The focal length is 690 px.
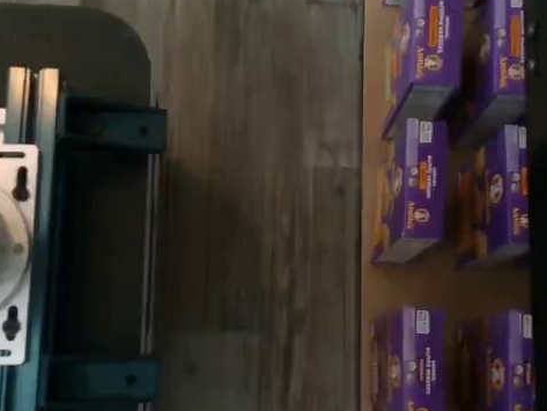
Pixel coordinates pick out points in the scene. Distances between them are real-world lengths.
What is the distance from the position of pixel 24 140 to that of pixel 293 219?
1.560ft

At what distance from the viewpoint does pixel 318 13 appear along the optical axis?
112.1cm

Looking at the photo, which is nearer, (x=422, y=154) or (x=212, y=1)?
(x=422, y=154)

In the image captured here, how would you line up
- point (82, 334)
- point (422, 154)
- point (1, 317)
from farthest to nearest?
1. point (422, 154)
2. point (82, 334)
3. point (1, 317)

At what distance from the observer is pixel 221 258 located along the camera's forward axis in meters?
1.023

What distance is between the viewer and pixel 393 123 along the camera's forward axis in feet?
3.064

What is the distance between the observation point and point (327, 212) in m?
1.045

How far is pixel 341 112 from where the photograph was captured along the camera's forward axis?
42.65 inches

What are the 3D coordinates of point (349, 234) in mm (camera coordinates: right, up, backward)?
(114, -43, -1038)

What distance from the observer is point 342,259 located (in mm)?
1029

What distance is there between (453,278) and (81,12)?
0.573 m

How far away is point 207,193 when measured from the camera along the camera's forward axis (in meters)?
1.046

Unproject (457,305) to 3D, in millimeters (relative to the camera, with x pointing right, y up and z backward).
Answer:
(253, -137, -941)

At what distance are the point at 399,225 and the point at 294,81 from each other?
38.7cm

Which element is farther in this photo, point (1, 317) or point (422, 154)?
point (422, 154)

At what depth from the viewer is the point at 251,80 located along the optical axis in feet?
3.579

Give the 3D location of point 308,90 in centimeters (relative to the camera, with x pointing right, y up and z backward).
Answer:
(5.4, 17.7, -109.0)

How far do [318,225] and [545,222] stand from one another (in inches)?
27.49

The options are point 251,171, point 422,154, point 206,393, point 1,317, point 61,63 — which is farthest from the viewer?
point 251,171

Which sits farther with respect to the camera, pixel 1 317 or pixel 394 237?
pixel 394 237

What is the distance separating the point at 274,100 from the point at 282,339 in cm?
36.6

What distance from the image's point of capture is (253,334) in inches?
39.33

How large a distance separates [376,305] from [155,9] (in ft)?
1.859
